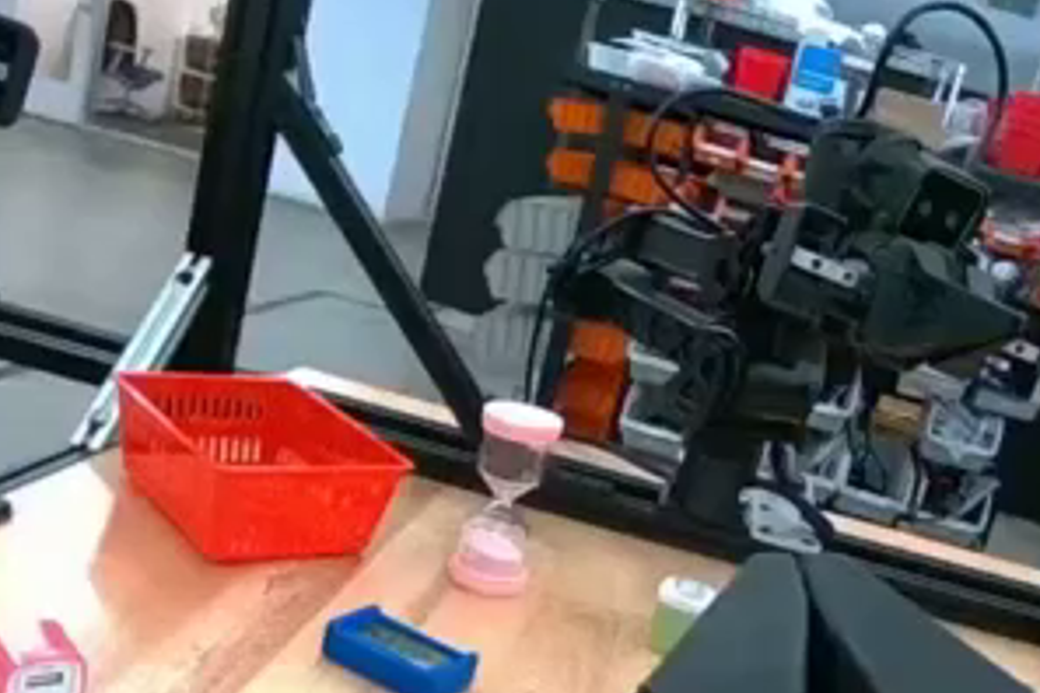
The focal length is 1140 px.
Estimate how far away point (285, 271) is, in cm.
439.5
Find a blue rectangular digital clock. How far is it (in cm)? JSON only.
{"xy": [372, 642], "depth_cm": 50.1}
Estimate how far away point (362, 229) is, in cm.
73.8
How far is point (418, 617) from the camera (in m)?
0.57
